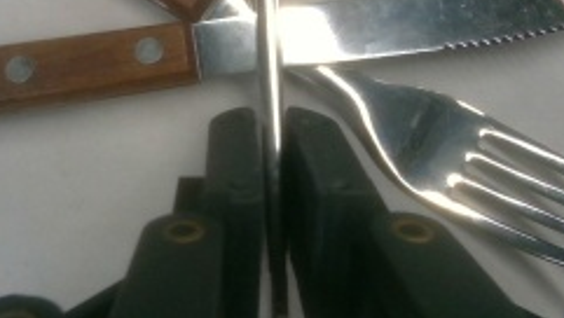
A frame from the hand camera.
The spot at <401, 239> or the fork at <476, 160>: which one is nearer the camera? -> The spot at <401, 239>
The spot at <403, 59> or the spot at <200, 242>: which one is nearer the camera? -> The spot at <200, 242>
The spot at <270, 307> or the spot at <509, 106>: which one is nearer the camera? -> The spot at <270, 307>
What is the direct line distance between the spot at <401, 239> and the fork at <476, 160>, in m? -> 0.053 meters
At what distance from the camera does the knife at <221, 45> appear, in m? -> 0.107 meters
